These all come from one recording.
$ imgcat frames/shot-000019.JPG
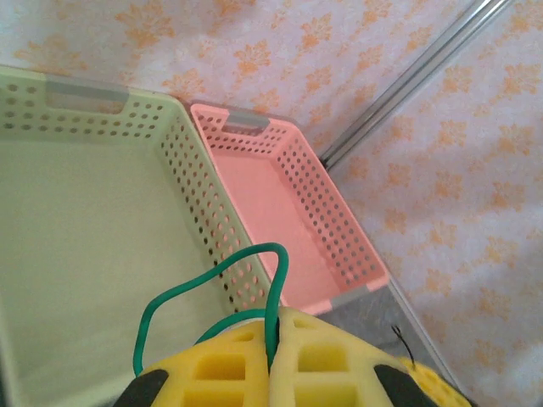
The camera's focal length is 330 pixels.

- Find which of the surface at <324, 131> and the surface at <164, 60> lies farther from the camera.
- The surface at <324, 131>.
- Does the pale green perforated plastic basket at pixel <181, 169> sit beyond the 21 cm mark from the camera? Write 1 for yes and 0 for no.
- 1
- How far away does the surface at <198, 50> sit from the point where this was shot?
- 38.3 cm.
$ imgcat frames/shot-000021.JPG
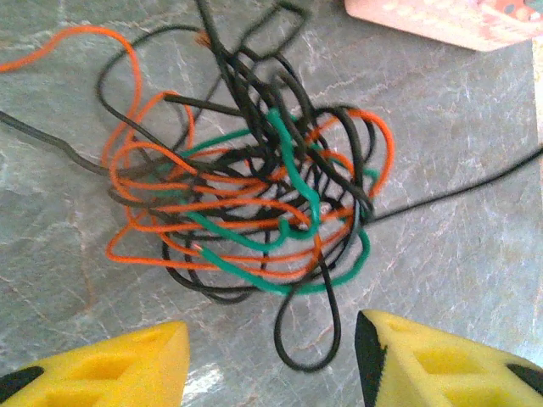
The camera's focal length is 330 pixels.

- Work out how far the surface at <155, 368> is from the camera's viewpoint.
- 6.7 cm.
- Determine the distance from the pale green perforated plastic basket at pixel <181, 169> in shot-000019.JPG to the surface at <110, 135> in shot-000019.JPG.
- 9.5 cm.
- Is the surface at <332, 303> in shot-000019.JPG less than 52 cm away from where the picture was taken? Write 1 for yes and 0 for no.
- 1
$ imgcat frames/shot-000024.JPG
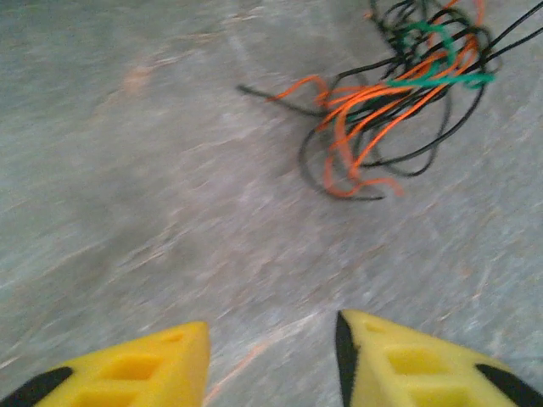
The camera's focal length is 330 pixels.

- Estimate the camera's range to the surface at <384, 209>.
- 24.1 cm.
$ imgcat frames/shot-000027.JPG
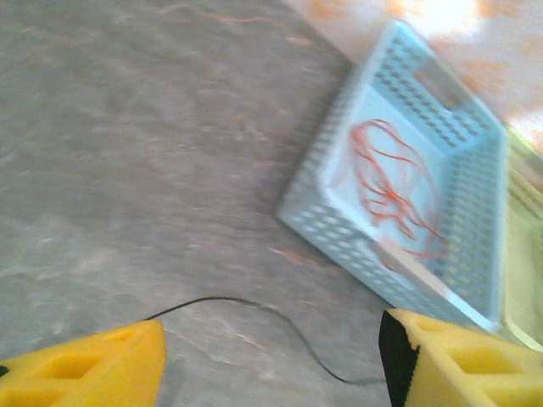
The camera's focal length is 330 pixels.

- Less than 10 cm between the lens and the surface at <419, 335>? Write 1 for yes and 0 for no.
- 1
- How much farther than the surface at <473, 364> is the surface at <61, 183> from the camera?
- 16.7 cm.
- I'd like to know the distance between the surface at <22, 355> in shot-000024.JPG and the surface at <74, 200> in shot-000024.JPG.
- 7.5 cm.
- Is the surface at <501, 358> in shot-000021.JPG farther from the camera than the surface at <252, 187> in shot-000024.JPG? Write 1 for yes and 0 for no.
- 0
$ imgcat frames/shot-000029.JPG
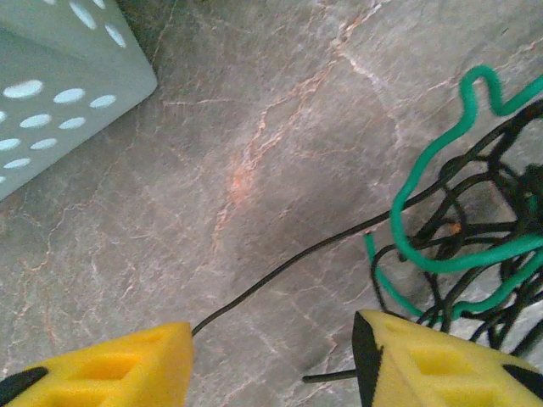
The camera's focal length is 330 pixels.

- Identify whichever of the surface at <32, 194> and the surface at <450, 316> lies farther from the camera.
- The surface at <32, 194>.
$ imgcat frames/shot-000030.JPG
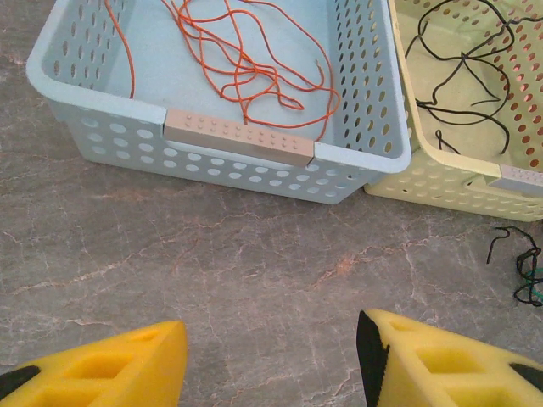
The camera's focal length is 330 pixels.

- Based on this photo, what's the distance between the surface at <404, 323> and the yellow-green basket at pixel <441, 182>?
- 20.8 cm.
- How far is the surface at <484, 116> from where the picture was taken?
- 37.5 cm.
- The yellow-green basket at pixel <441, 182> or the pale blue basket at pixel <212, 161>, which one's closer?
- The pale blue basket.
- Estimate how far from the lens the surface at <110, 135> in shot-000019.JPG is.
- 40.6 cm.
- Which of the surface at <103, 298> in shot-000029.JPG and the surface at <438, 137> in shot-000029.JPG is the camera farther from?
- The surface at <103, 298> in shot-000029.JPG.
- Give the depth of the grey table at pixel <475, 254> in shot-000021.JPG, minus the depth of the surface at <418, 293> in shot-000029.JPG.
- 17.1 cm.
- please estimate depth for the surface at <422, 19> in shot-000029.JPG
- 11.2 cm.
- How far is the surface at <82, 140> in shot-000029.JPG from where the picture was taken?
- 13.4 cm.
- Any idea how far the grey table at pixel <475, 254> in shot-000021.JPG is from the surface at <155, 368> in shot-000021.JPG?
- 31.2 cm.
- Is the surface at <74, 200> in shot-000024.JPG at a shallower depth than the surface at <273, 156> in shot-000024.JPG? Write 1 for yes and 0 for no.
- 1
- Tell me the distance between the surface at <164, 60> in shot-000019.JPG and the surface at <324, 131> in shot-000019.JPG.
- 38.9 cm.
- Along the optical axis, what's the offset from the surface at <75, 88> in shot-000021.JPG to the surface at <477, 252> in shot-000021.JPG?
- 18.0 cm.
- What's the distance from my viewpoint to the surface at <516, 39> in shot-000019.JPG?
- 52.4 cm.
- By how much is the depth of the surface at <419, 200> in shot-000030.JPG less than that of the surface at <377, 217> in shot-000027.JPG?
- 8.8 cm.
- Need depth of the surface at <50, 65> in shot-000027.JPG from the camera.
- 26.1 cm.
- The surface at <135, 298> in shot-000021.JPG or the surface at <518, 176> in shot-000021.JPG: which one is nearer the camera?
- The surface at <135, 298> in shot-000021.JPG.
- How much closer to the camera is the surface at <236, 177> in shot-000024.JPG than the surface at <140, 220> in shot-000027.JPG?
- 6.0 cm.
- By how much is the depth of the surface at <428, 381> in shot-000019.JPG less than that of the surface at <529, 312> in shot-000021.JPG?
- 11.2 cm.
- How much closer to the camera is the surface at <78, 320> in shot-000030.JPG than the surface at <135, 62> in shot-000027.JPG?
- 10.8 cm.
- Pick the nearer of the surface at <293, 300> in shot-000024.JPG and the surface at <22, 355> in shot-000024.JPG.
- The surface at <22, 355> in shot-000024.JPG.
